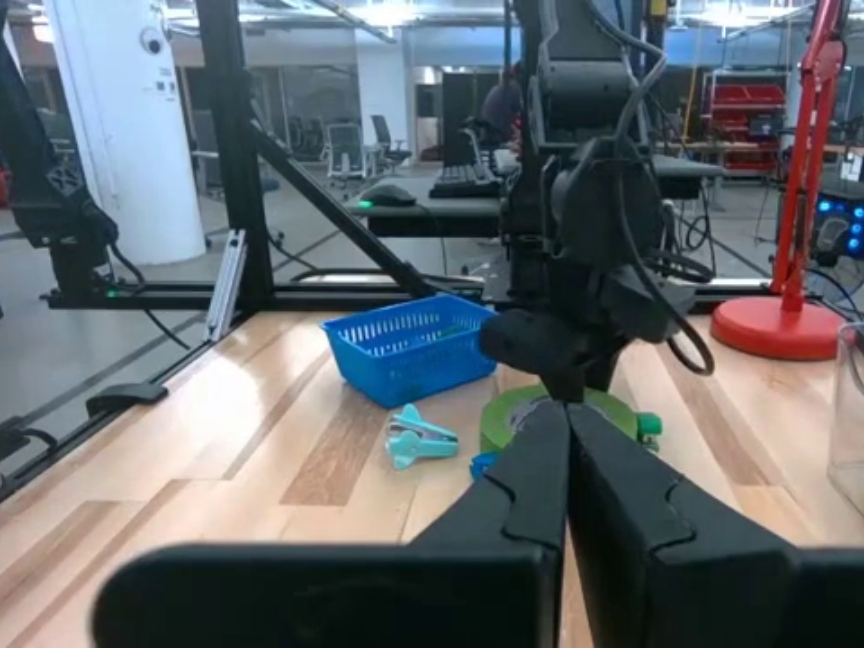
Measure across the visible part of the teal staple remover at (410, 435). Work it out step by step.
True size: about 4.3 cm
Endpoints: (386, 442), (440, 428)
Size in pixels = sqrt((440 - 386)^2 + (442 - 428)^2) = 56 px
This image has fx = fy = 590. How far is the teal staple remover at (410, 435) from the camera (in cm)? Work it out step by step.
Depth = focal length * true size / size in pixels = 590 * 4.3 / 56 = 45.3 cm
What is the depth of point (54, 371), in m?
2.53
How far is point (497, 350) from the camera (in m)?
0.41
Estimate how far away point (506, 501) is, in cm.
6.8
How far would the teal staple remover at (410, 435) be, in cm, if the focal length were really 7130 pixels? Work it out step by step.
Depth = focal length * true size / size in pixels = 7130 * 4.3 / 56 = 547.5 cm
